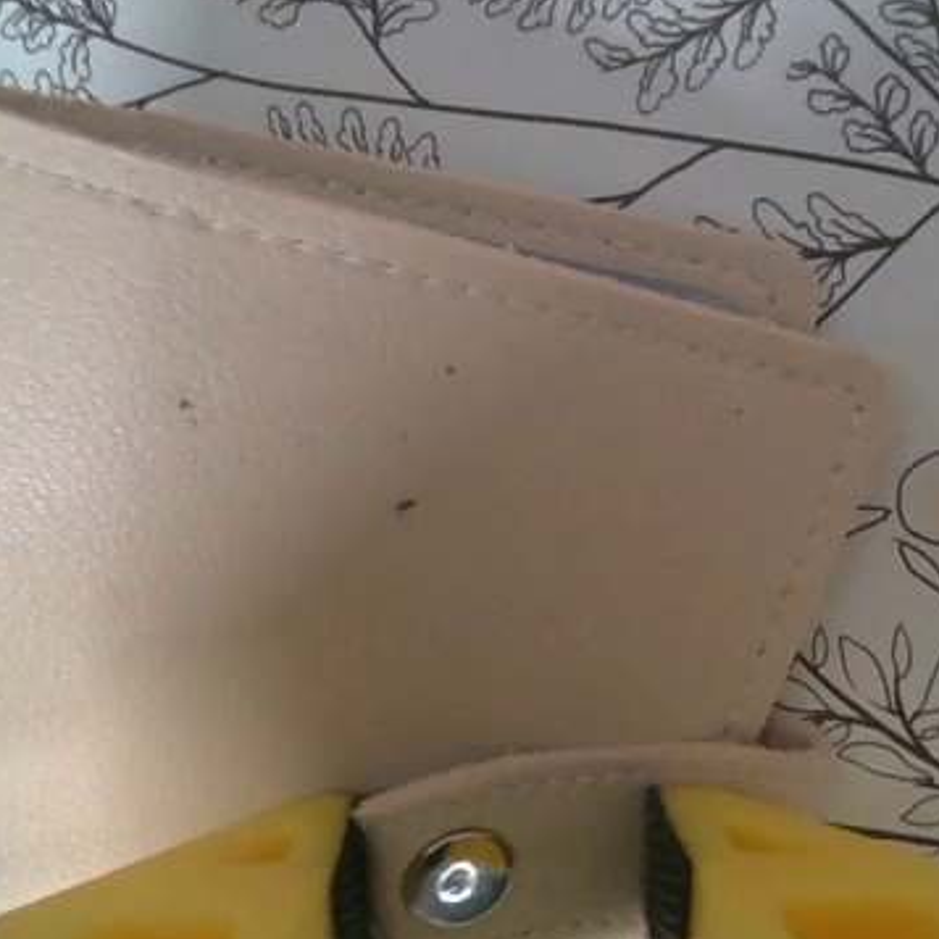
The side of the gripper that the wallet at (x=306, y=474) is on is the left.
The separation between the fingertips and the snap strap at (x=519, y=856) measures 5 mm.
